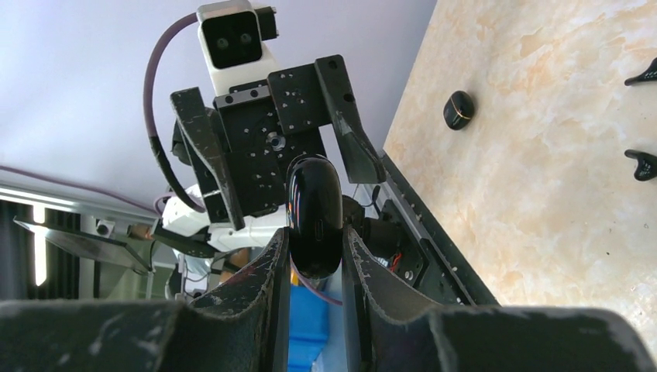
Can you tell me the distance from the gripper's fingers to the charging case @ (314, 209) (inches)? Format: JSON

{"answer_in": 0.9}

